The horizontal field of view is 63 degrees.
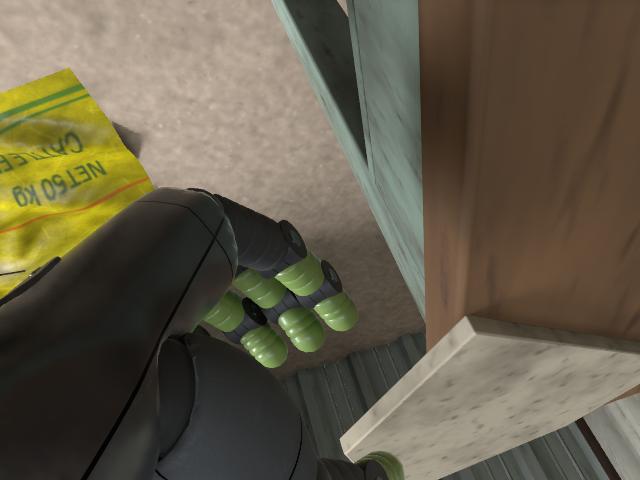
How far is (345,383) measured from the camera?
179.0cm

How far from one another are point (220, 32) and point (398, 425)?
2.621ft

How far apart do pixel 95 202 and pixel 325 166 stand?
47.6 cm

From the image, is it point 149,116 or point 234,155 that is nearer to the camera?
point 149,116

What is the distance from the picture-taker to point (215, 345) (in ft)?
0.336

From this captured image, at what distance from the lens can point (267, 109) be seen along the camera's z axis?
1.000 metres

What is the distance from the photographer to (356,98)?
0.411m

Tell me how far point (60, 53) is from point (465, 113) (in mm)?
874

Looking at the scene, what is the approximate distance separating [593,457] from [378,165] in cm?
156.0

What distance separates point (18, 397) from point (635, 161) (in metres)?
0.144

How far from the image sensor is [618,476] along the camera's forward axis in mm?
1460

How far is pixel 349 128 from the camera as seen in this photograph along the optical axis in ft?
1.282

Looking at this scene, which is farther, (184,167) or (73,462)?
(184,167)

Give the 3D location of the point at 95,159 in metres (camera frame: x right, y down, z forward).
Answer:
(-0.417, -0.149, 0.974)

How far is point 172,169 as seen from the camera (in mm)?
1043

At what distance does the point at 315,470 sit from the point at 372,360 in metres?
1.757

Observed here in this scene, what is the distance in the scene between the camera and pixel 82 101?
88.7cm

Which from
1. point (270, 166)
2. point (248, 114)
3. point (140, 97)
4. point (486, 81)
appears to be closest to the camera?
point (486, 81)

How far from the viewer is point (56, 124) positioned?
2.946 ft

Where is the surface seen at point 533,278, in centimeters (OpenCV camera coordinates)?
(6.8, 1.2, 16.7)

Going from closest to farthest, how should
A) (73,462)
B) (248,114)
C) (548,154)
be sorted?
(73,462) < (548,154) < (248,114)

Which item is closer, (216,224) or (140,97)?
(216,224)

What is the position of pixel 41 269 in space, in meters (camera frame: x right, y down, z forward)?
(-0.054, 0.006, 0.103)
